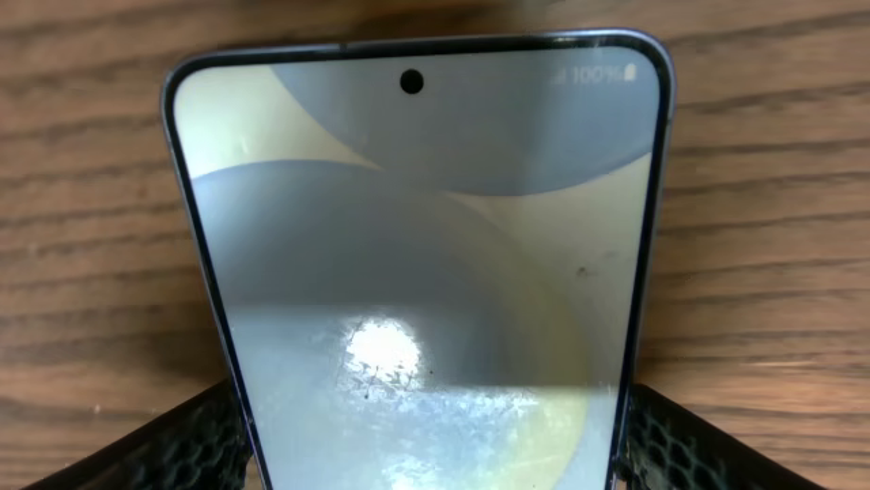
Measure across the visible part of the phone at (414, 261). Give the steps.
True size ≈ 7.6 cm
Edge pixels: (201, 265), (647, 258)
Size in the image = sqrt((647 - 201)^2 + (265 - 258)^2) = 446 px
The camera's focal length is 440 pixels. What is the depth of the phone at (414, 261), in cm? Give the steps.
Depth = focal length * true size / size in the image = 440 * 7.6 / 446 = 7.5 cm
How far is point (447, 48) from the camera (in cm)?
6.3
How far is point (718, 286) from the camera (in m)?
0.085
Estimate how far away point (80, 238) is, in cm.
8.2
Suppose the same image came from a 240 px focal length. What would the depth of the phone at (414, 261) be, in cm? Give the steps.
Depth = focal length * true size / size in the image = 240 * 7.6 / 446 = 4.1 cm
